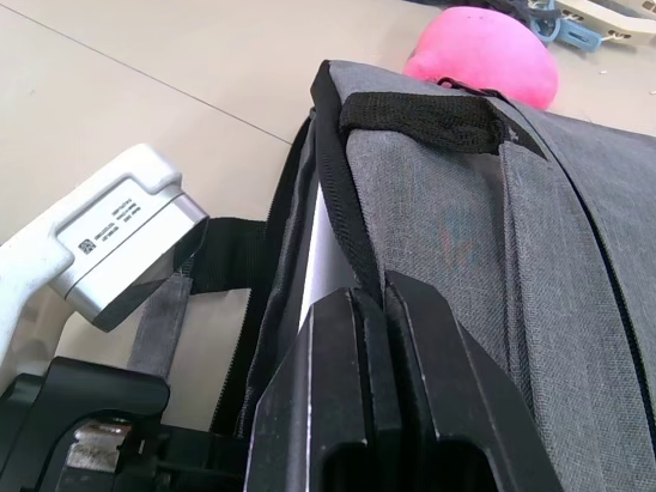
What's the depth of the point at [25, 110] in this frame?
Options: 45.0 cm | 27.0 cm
27.0 cm
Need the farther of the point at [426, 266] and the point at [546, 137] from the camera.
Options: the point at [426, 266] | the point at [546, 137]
the point at [546, 137]
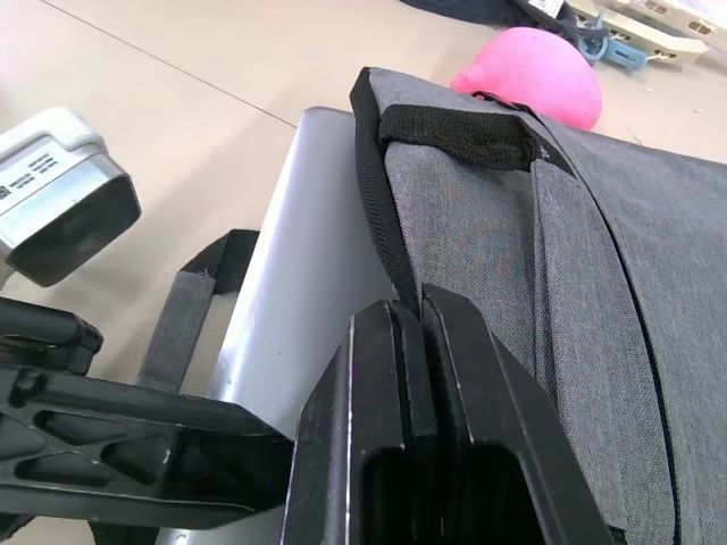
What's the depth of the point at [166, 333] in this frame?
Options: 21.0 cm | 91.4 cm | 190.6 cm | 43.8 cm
21.0 cm
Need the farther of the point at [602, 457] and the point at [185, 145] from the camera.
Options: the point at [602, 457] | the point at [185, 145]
the point at [185, 145]
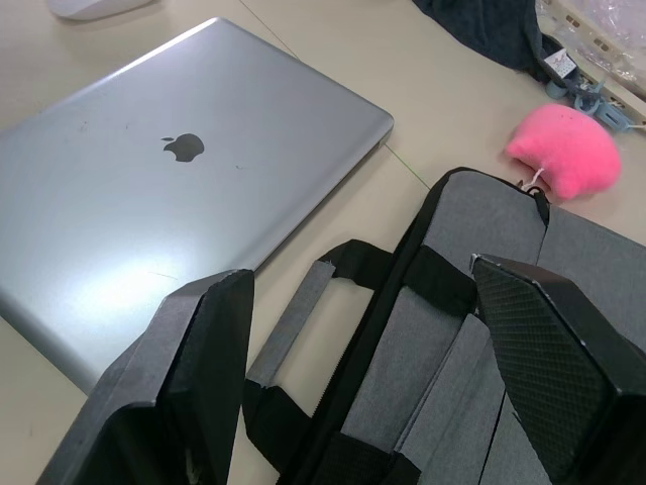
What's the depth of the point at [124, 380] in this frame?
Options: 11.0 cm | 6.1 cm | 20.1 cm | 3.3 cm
6.1 cm
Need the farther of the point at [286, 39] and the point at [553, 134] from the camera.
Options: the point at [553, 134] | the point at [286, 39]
the point at [286, 39]
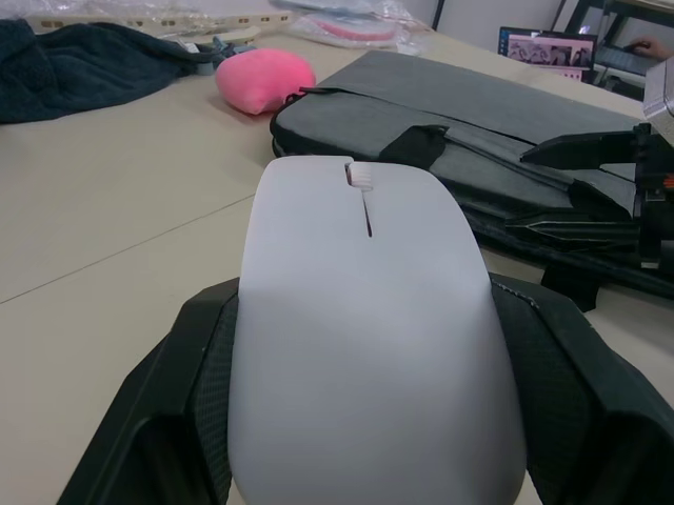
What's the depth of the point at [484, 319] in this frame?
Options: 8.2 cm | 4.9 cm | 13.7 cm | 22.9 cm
8.2 cm
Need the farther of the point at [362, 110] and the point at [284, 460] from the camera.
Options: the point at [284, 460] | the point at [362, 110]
the point at [362, 110]
